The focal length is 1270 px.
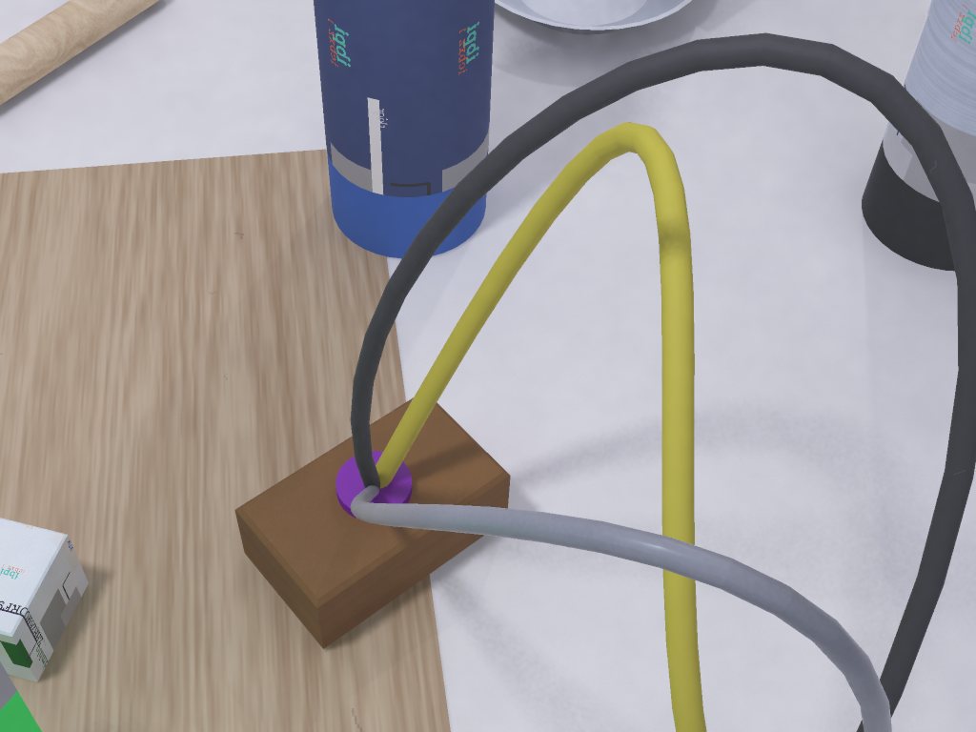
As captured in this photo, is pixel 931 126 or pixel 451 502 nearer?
pixel 931 126

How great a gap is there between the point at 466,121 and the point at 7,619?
10.81 inches

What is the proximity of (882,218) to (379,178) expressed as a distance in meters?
0.24

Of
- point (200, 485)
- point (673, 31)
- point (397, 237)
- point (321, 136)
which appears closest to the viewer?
point (200, 485)

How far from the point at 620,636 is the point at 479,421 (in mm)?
114

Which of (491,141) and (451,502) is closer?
(451,502)

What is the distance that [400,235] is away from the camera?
0.59 meters

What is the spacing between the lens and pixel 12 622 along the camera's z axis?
438mm

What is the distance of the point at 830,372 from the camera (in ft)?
1.87

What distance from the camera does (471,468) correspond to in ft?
1.60

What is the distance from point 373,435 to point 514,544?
72 mm

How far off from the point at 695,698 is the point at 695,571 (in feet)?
0.52

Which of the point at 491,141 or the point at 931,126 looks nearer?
the point at 931,126

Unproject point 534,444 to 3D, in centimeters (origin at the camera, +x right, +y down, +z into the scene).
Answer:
(2.0, 3.3, 53.9)

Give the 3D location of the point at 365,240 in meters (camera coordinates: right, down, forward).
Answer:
(-0.058, -0.059, 0.602)

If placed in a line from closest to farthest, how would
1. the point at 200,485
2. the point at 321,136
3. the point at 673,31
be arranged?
the point at 200,485, the point at 321,136, the point at 673,31

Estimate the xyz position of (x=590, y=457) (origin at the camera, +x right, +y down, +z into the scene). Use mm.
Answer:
(43, 39, 536)

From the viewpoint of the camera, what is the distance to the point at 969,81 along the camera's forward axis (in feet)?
1.76

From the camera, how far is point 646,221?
0.63 meters

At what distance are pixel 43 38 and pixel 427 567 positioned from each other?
0.37 meters

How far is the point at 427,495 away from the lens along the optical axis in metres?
0.48

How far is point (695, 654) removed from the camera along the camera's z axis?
31.8cm

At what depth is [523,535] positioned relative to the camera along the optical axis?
0.638 ft
